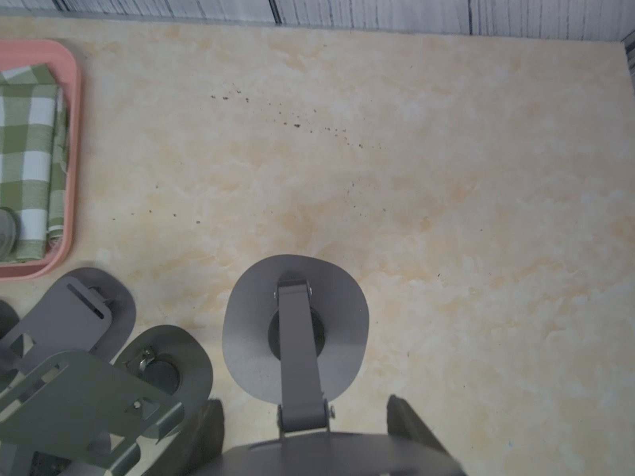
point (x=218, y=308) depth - 23.8 cm
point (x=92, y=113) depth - 26.2 cm
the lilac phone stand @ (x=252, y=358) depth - 14.0 cm
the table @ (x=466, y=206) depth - 28.5 cm
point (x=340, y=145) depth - 28.5 cm
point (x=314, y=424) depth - 8.7 cm
